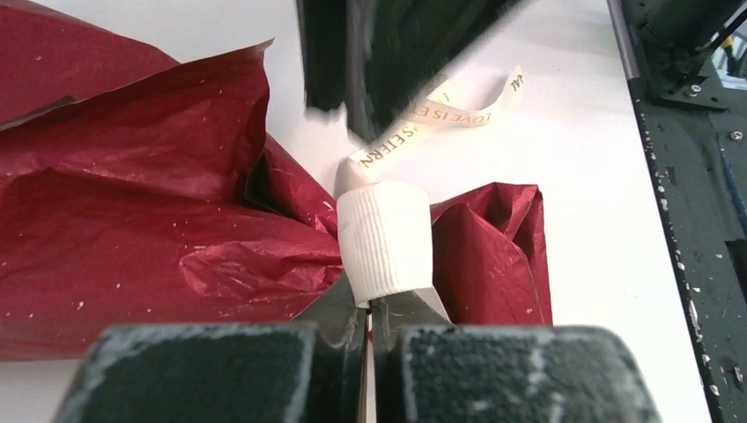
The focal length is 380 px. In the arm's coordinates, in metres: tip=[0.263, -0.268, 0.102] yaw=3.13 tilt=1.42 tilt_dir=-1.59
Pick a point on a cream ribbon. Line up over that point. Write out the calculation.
Cream ribbon: pixel (385, 242)
Going straight down, the gripper lands at: (364, 323)
Gap right in the picture ≈ 0.001 m
Gap up in the picture ≈ -0.022 m (as if seen from straight overhead; perspective puts the point's pixel above the landing spot)
Picture right, in the arm's axes = (cos(yaw), sin(yaw)) = (cos(3.13), sin(3.13)) = (-1.000, 0.012)
Picture up, in the arm's axes = (-sin(yaw), cos(yaw)) = (-0.012, -1.000)
Move = gap right × picture right + gap up × picture up = 0.001 × (-1.000, 0.012) + (-0.022) × (-0.012, -1.000) = (-0.001, 0.022) m
Goal = tip + move = (0.263, -0.268) + (-0.001, 0.022) = (0.262, -0.246) m
Distance to move = √((-0.001)² + 0.022²) = 0.022 m
Already lined up (within 0.02 m)? 0.022 ≥ 0.02, so no
